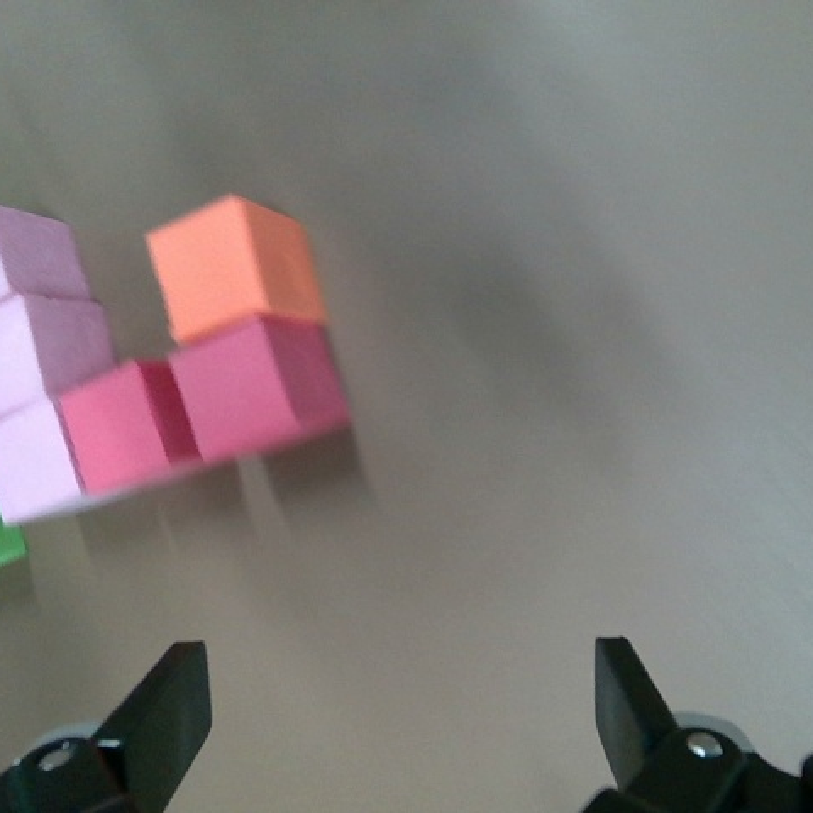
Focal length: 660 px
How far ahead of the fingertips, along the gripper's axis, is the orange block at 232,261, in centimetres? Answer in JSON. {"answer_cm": 17.5}
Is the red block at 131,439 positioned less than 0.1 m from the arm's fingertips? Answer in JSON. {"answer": false}
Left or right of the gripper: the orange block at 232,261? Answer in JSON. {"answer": "left"}
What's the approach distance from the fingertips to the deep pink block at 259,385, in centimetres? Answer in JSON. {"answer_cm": 16.5}
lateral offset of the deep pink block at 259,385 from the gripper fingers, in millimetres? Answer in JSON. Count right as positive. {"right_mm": -79}
